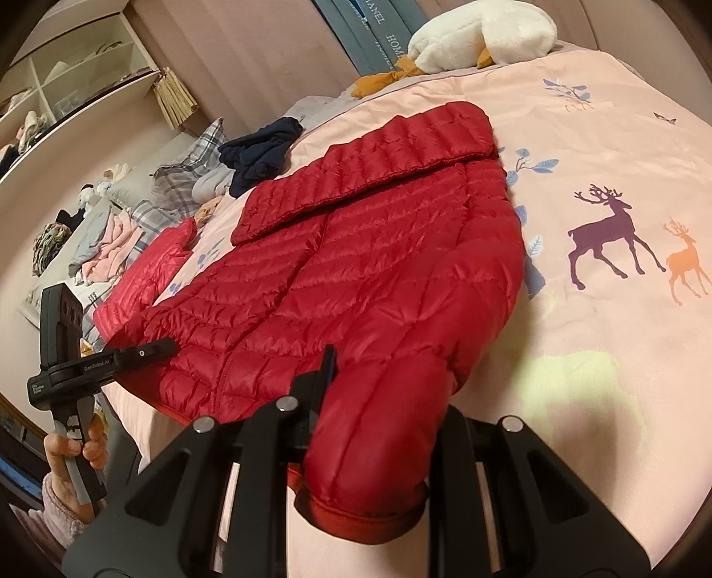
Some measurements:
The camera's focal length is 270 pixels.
<question>Less than 600 millimetres between the lens and the point at (286, 101)?
A. Yes
B. No</question>
<answer>B.</answer>
<question>delta depth the point at (278, 125) vs the point at (311, 279)?
A. 126 millimetres
B. 501 millimetres
C. 251 millimetres</question>
<answer>B.</answer>
<question>What distance separates the point at (551, 435) from the camera?
A. 92 millimetres
B. 199 millimetres
C. 43 millimetres</question>
<answer>A.</answer>
